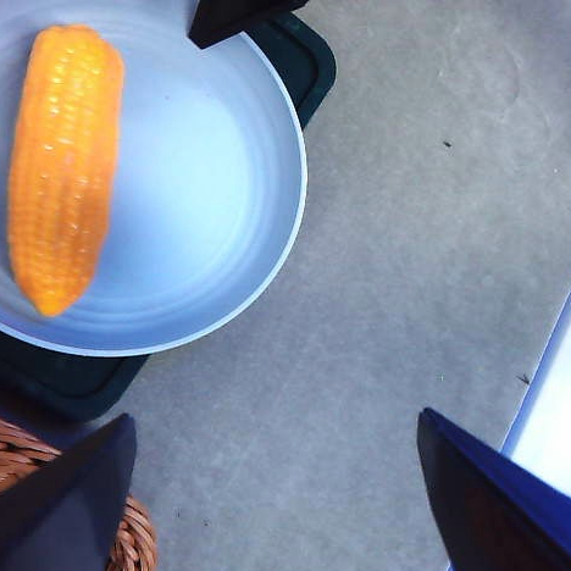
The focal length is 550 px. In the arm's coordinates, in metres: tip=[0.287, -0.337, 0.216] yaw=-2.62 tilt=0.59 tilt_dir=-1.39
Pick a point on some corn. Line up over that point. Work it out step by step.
Corn: at (65, 155)
Spot straight below the gripper: (206, 413)
Gap right in the image ≈ -0.074 m
Gap up in the image ≈ 0.123 m
Image right, in the arm's axes = (cos(yaw), sin(yaw)) = (cos(-2.62), sin(-2.62)) = (-0.867, -0.498)
Image up, in the arm's axes = (-sin(yaw), cos(yaw)) = (0.498, -0.867)
Move = gap right × image right + gap up × image up = -0.074 × (-0.867, -0.498) + 0.123 × (0.498, -0.867) = (0.125, -0.070) m
Target = tip + move = (0.287, -0.337) + (0.125, -0.070) = (0.412, -0.407) m
Length of the move = √(0.125² + (-0.070)²) = 0.143 m
Already lined up (within 0.02 m)? 0.143 ≥ 0.02, so no
